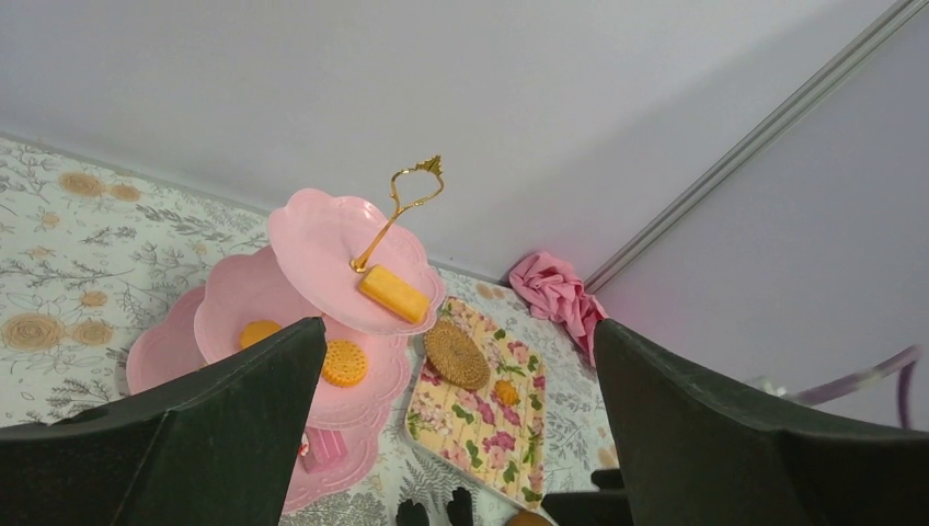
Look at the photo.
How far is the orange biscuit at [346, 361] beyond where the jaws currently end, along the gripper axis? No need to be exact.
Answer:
130 millimeters
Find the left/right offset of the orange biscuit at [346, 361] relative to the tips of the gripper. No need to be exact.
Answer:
108 millimeters to the left
